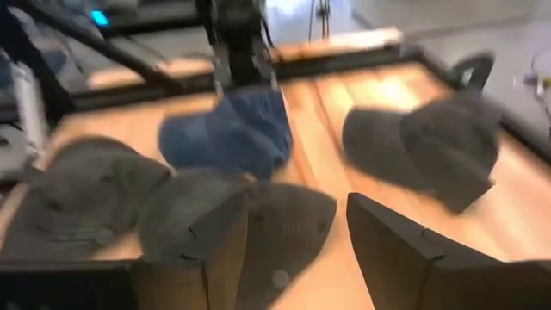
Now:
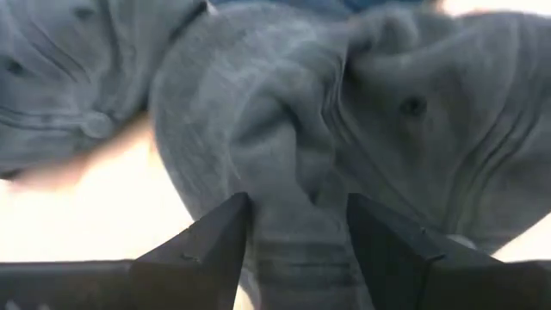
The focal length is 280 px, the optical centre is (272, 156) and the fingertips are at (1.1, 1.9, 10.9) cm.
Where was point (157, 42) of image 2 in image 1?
[144, 192]
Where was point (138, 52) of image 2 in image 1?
[134, 197]
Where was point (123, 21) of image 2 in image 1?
[128, 182]
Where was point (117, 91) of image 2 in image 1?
[120, 218]
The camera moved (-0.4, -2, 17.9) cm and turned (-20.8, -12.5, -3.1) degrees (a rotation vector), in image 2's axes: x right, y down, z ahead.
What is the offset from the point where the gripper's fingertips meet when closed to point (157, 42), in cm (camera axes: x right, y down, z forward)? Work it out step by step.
In image 1: (144, 192)
Lens distortion: small
Corrected for the turn = (144, 192) rotated by (20.8, 12.5, 3.1) degrees = (212, 85)
Disparity in x = 212 - 157 = 55 px
Pixels from centre = 212 - 272 = -60 px
Depth = (focal length · move right - pixels from centre · move ahead) / disparity = (280 · (-0.4) - (-60) · 17.9) / 55 = (-112 - (-1074)) / 55 = 962 / 55 = 17.5 cm
Right of the camera = (x - centre x) · depth / focal length = (157 - 272) · 17.5 / 280 = -7.2 cm
Down from the camera = (y - centre y) · depth / focal length = (42 - 156) · 17.5 / 280 = -7.1 cm
From the fingertips = (right, down, depth) - fingertips = (-7.2, -7.1, 17.5) - (1.1, 1.9, 10.9) = (-8.3, -9.0, 6.6) cm
Would closing now pinch that exact spot? no
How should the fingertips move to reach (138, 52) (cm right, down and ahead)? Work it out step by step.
In image 1: (134, 197)
Lens distortion: small
Corrected for the turn = (134, 197) rotated by (20.8, 12.5, 3.1) degrees = (203, 89)
Disparity in x = 203 - 138 = 65 px
Pixels from centre = 203 - 272 = -69 px
Depth = (focal length · move right - pixels from centre · move ahead) / disparity = (280 · (-0.4) - (-69) · 17.9) / 65 = (-112 - (-1235.1)) / 65 = 1123.1 / 65 = 17.3 cm
Right of the camera ≈ -8.5 cm
Down from the camera ≈ -6.6 cm
From the fingertips = (right, down, depth) - fingertips = (-8.5, -6.6, 17.3) - (1.1, 1.9, 10.9) = (-9.6, -8.5, 6.4) cm
Would closing now pinch that exact spot? no
